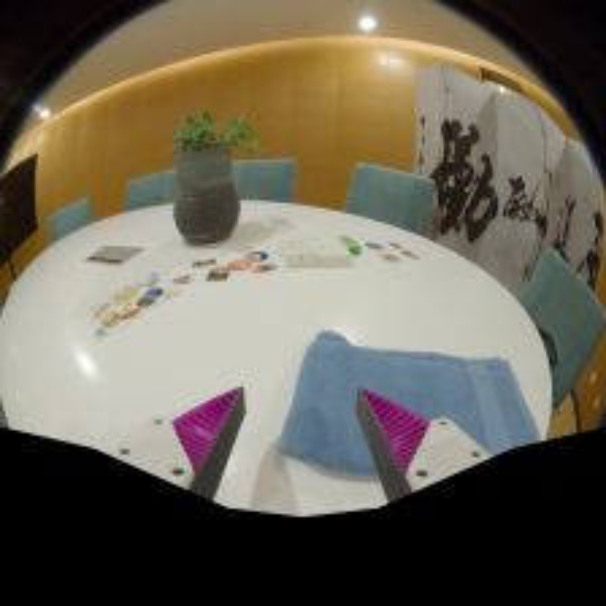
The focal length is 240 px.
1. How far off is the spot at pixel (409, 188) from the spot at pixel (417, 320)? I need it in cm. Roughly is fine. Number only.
99
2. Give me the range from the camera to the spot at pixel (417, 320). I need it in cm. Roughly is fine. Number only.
38
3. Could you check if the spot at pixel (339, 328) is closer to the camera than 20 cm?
no
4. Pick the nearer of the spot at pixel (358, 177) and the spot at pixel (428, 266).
spot at pixel (428, 266)
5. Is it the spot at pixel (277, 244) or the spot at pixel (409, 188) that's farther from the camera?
spot at pixel (409, 188)
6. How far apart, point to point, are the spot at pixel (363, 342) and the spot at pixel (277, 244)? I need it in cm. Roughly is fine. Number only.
40
